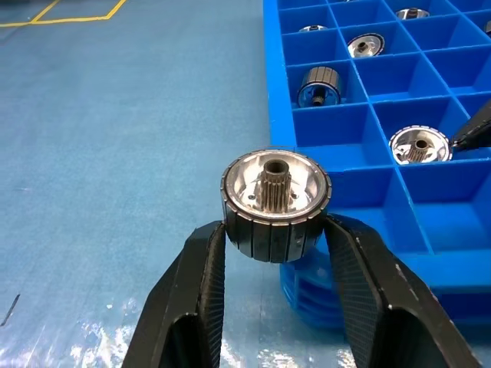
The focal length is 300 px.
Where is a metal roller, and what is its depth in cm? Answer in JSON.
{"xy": [275, 189], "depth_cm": 9.1}
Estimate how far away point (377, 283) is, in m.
0.06
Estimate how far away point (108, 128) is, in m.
0.26
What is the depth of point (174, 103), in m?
0.28
